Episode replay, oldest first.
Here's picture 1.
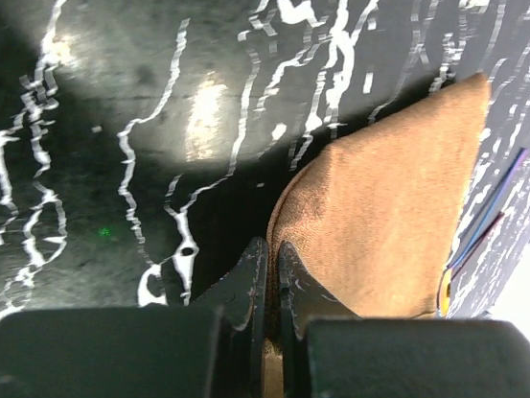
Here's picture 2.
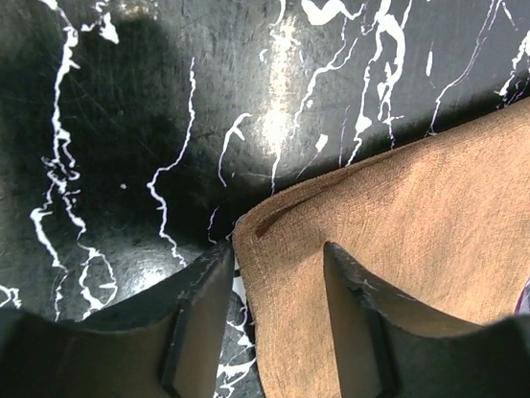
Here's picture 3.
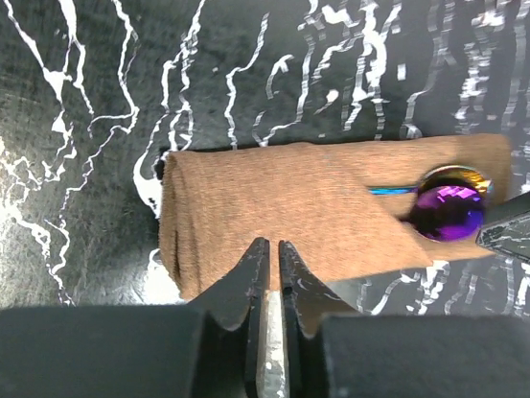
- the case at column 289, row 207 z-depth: 201 mm
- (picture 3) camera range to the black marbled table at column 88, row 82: 178 mm
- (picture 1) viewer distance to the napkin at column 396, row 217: 244 mm
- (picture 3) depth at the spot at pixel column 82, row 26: 175 mm
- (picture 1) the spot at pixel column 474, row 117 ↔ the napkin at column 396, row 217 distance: 83 mm
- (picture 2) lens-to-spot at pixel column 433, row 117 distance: 175 mm
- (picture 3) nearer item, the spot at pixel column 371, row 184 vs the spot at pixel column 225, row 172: the spot at pixel column 225, row 172
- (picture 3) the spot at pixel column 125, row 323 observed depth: 34 mm
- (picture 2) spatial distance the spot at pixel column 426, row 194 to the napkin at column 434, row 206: 15 mm
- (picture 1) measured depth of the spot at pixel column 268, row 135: 162 mm
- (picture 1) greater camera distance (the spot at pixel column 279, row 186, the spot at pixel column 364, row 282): the spot at pixel column 364, row 282
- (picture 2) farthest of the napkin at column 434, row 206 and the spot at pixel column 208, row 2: the napkin at column 434, row 206
